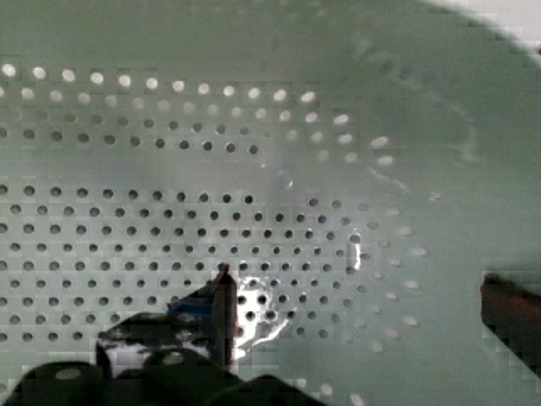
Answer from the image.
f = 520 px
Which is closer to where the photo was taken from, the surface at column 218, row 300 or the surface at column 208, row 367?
Going with the surface at column 208, row 367.
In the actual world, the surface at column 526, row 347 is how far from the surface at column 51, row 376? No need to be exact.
Roughly 12 centimeters in a straight line.
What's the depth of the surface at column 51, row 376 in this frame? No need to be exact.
Looks like 10 centimeters.
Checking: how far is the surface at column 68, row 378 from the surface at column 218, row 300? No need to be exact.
Around 5 centimeters.
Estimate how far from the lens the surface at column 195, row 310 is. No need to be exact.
It's roughly 13 centimeters from the lens.
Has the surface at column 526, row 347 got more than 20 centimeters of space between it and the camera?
No.
